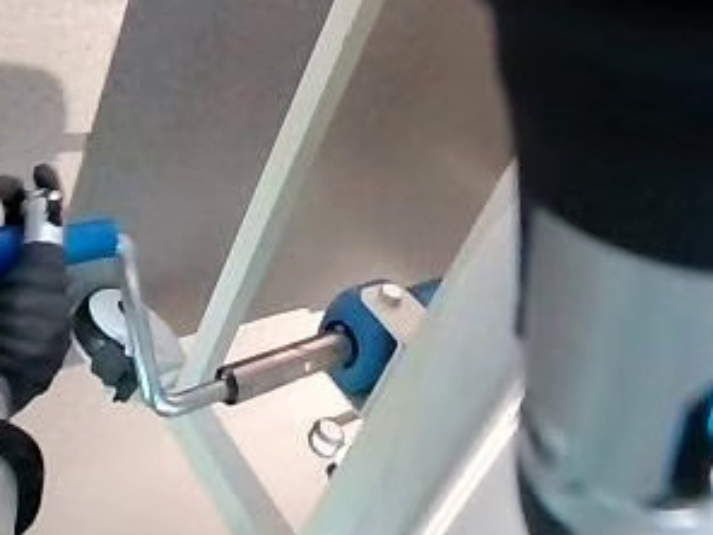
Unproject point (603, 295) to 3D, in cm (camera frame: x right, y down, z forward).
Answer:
(2.1, 0.2, 6.9)

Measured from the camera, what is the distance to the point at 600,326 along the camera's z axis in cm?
7.1

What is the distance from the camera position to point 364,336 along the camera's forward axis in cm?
41.8

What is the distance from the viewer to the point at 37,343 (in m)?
0.314

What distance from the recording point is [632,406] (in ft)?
0.245

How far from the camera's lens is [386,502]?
0.380 meters

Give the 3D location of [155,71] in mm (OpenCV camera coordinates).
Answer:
(-197, -192, 704)

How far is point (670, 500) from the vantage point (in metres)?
0.081

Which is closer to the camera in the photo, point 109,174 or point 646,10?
point 646,10

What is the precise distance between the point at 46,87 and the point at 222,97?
0.190 m

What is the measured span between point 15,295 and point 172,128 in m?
0.470

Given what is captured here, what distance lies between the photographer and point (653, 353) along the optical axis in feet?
0.231

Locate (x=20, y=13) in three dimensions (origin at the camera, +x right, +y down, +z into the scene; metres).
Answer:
(-0.286, -0.216, 0.597)

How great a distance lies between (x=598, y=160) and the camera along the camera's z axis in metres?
0.062

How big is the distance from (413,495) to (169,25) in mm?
506

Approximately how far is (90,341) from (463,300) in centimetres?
52.1

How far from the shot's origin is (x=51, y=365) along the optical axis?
12.68 inches

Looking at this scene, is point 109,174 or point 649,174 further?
point 109,174

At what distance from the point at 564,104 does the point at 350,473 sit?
1.205 feet

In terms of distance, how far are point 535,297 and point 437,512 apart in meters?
0.286
